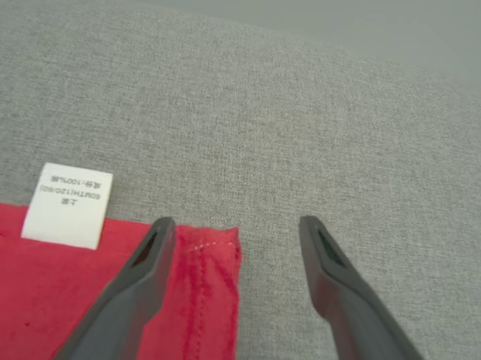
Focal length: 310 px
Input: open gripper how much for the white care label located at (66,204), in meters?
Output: 0.028m
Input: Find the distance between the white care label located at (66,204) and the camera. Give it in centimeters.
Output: 12.2cm
